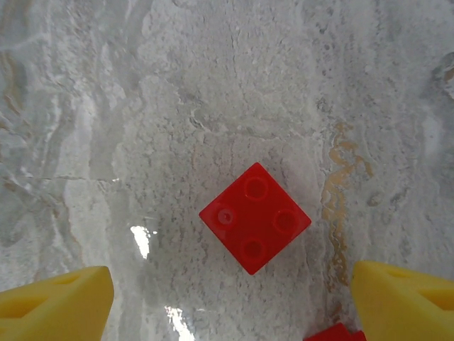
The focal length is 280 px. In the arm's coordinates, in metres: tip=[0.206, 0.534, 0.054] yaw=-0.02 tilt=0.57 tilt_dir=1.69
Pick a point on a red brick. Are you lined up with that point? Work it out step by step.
Red brick: pixel (255, 217)
Going straight down, the gripper lands at: (233, 267)
Error right in the image ≈ 0.009 m
Error up in the image ≈ 0.019 m
Image right, in the arm's axes = (cos(yaw), sin(yaw)) = (cos(-0.02), sin(-0.02)) = (1.000, -0.020)
Image up, in the arm's axes = (-sin(yaw), cos(yaw)) = (0.020, 1.000)
Move = error right × image right + error up × image up = 0.009 × (1.000, -0.020) + 0.019 × (0.020, 1.000) = (0.009, 0.019) m
New position = tip + move = (0.206, 0.534) + (0.009, 0.019) = (0.215, 0.553) m
Length of the move = √(0.009² + 0.019²) = 0.021 m
Lined up (within 0.02 m)? 0.021 ≥ 0.02, so no
